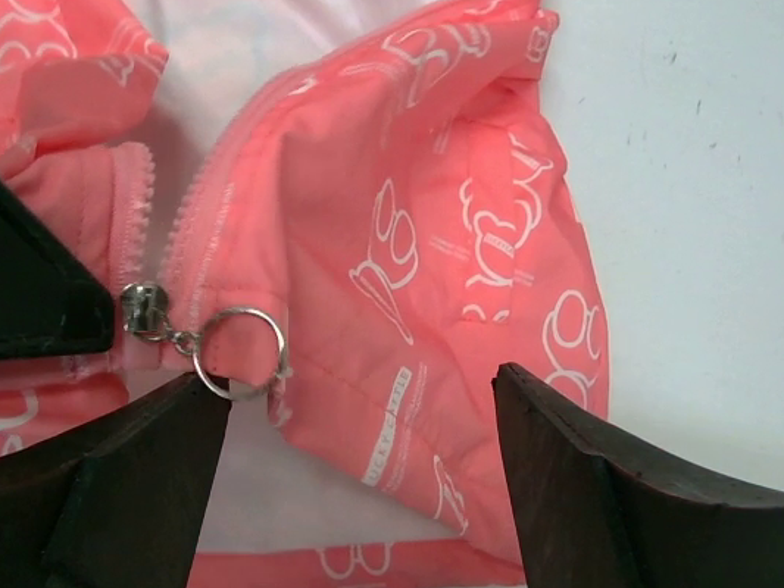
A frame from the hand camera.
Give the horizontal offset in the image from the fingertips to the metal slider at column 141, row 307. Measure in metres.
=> 0.048 m to the left
